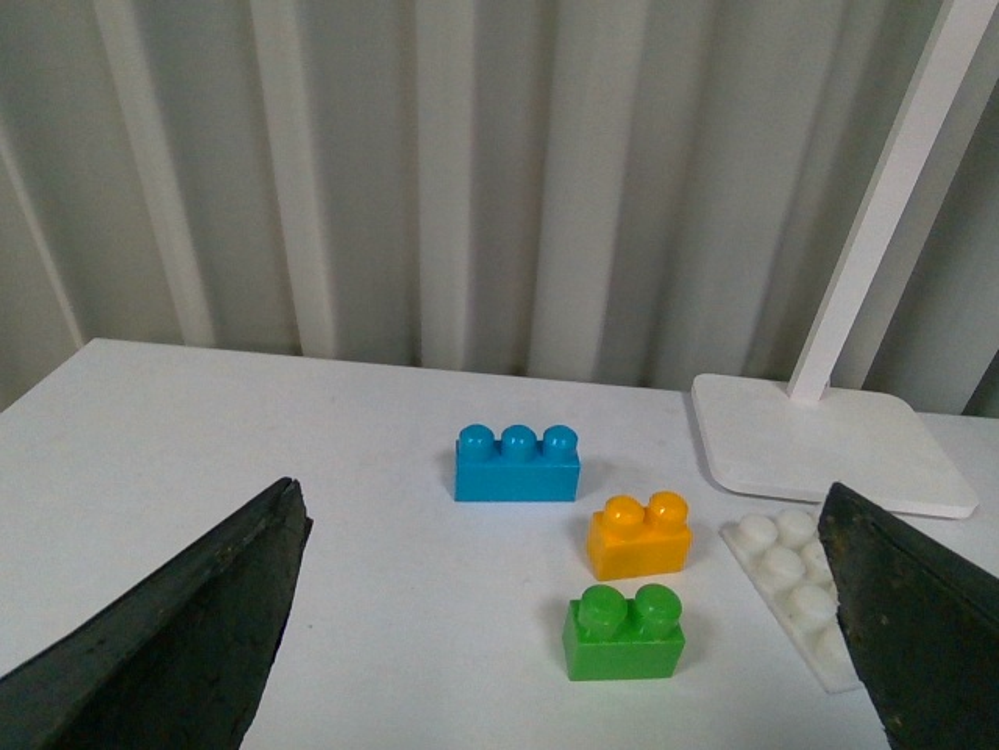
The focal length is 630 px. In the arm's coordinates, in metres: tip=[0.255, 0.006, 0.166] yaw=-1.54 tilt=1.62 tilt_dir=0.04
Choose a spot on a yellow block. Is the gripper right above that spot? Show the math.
Yellow block: pixel (640, 536)
Going straight down, the gripper lands: below the picture
Error right in the picture ≈ 0.092 m
Error up in the picture ≈ 0.248 m
Picture right, in the arm's axes = (cos(yaw), sin(yaw)) = (cos(-1.54), sin(-1.54)) = (0.031, -1.000)
Picture up, in the arm's axes = (-sin(yaw), cos(yaw)) = (1.000, 0.031)
Move = error right × picture right + error up × picture up = 0.092 × (0.031, -1.000) + 0.248 × (1.000, 0.031) = (0.251, -0.084) m
Goal = tip + move = (0.255, 0.006) + (0.251, -0.084) = (0.506, -0.078) m
Distance to move = √(0.251² + (-0.084)²) = 0.265 m
Lined up (within 0.02 m)? 0.265 ≥ 0.02, so no
